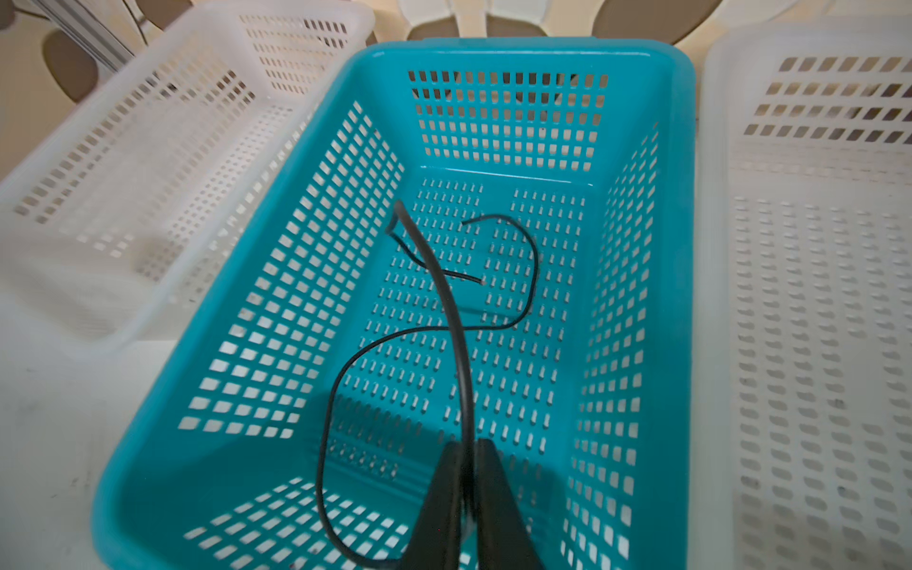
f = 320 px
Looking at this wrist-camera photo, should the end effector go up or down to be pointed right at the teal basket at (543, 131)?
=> up
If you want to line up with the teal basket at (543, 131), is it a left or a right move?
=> right
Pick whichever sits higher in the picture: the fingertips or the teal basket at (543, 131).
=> the teal basket at (543, 131)
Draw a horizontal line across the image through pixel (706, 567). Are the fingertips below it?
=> no
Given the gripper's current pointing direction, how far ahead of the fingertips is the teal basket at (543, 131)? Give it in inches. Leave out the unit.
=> 9.7
